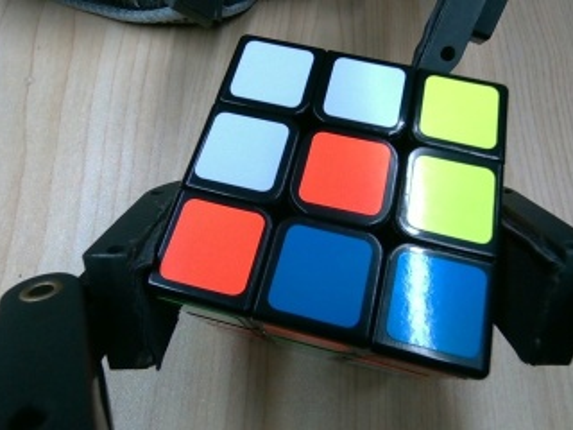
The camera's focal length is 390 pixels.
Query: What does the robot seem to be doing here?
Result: It seems to be gripping or handling a puzzle cube over a wooden surface.
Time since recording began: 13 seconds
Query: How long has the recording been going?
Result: The recording has been going for 13 seconds.
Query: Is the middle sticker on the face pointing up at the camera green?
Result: No, it's red-orange.
Query: What is the true 3D distance from point x=203, y=407 to point x=11, y=205?
Result: 92 mm
Query: What distance is there between point x=133, y=27 and point x=72, y=244?
Result: 94 mm
Query: What is the depth value of the cube located at x=342, y=206?
Result: 62 mm
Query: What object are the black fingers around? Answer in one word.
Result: Cube
Query: From the cube located at x=342, y=206, how far is point x=348, y=271?
Result: 11 mm
